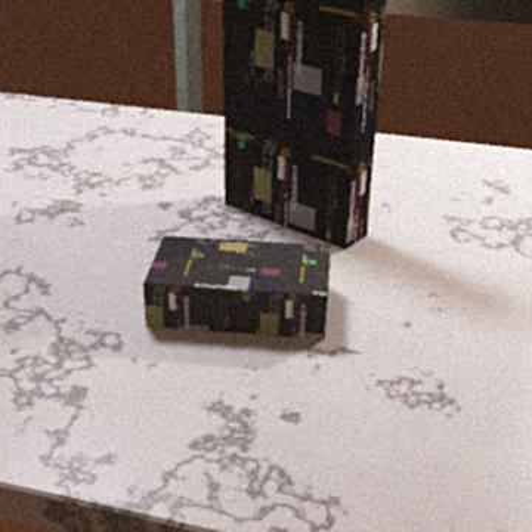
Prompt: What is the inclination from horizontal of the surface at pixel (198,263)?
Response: 0°

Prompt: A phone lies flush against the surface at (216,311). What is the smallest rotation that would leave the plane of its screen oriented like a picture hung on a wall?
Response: 0°

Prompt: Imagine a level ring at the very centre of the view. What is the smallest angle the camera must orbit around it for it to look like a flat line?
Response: 30°

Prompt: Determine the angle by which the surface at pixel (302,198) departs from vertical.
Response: 0°

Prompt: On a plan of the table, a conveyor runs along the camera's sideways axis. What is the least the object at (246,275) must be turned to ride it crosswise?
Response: 85°

